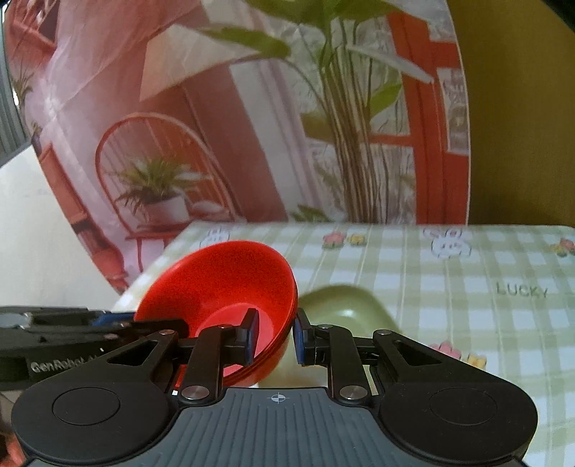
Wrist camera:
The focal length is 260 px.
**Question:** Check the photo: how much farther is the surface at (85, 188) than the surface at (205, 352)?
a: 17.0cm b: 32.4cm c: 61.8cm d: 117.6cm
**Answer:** c: 61.8cm

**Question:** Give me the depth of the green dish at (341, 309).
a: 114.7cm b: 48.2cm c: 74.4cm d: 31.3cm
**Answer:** d: 31.3cm

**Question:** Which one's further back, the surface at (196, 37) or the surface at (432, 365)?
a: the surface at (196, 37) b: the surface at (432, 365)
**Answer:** a: the surface at (196, 37)

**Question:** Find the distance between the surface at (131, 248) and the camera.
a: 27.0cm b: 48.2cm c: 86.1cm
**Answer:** c: 86.1cm

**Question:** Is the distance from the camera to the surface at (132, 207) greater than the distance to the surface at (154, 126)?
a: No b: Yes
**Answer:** b: Yes

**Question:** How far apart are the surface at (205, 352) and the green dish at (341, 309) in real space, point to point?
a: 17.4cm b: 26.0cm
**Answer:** b: 26.0cm

